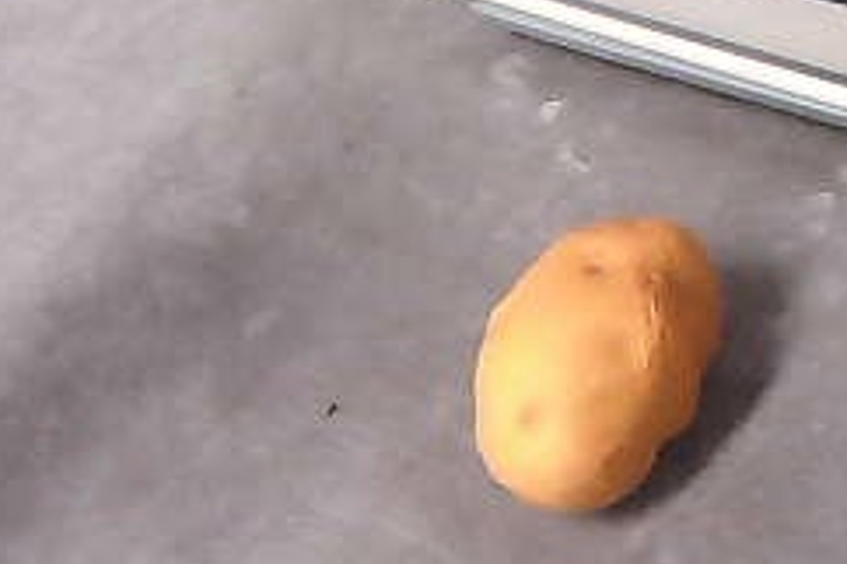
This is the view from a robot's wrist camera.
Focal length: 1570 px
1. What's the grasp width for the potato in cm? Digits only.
6.5
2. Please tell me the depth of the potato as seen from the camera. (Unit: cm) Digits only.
44.3
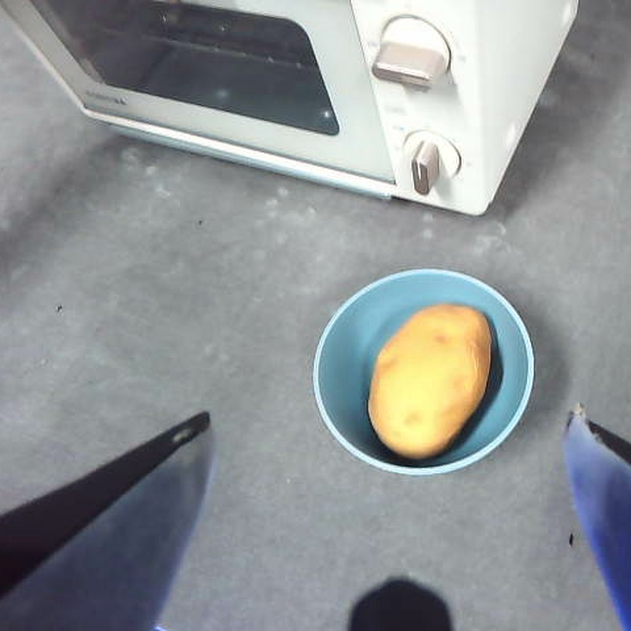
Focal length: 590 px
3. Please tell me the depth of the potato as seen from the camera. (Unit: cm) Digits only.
32.1
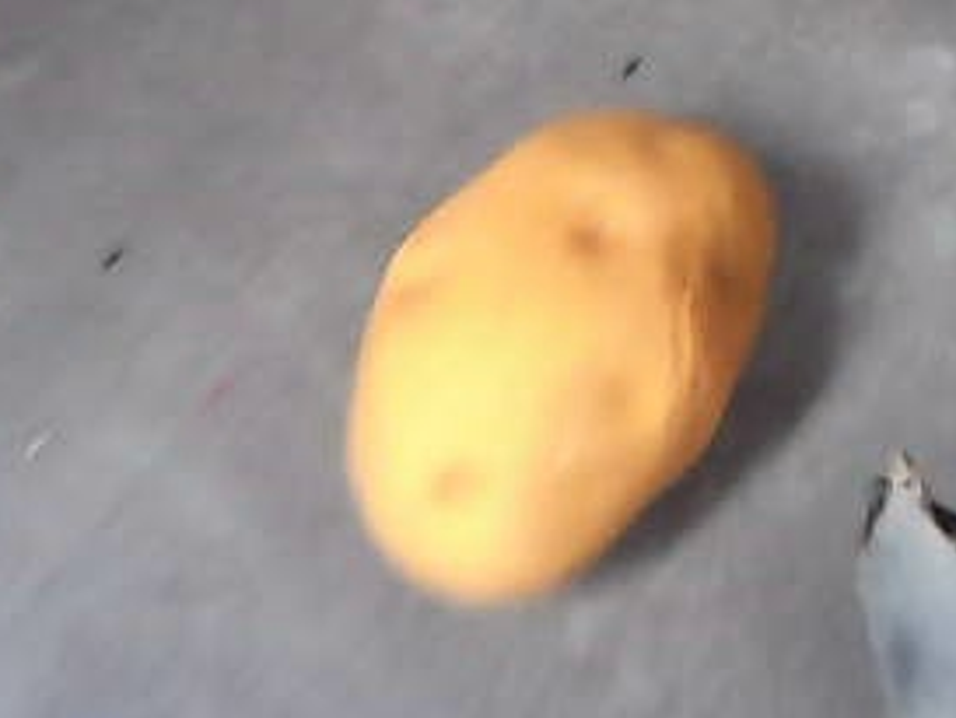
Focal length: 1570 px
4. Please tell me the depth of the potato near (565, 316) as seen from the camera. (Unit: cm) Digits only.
26.2
